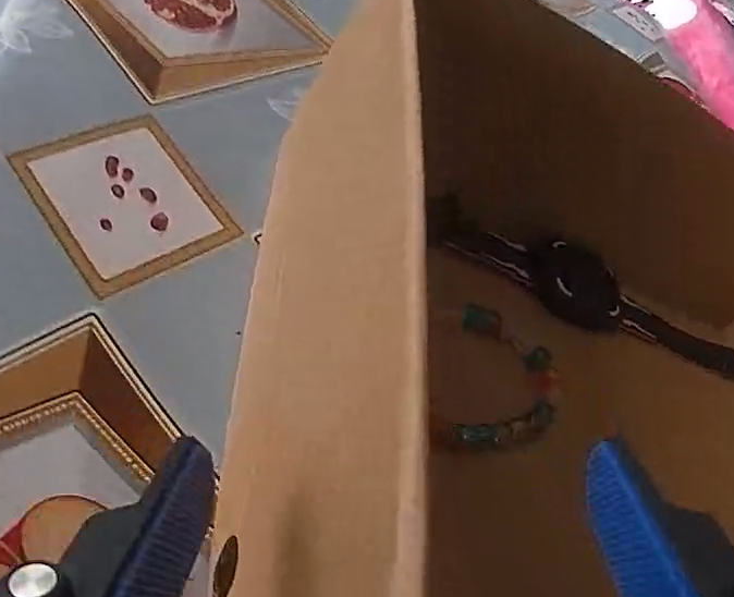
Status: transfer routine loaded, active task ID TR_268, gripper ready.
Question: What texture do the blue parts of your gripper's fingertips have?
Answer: They are covered in fine parallel ridges.

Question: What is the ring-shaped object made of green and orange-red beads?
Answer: It is a beaded bracelet.

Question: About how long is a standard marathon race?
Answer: A standard marathon is about 42.2 kilometres long.

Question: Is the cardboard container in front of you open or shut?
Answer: Open

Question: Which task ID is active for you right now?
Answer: TR_268

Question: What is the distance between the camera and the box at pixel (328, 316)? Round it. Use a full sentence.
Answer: The range from the camera to the box at pixel (328, 316) is 15 cm.

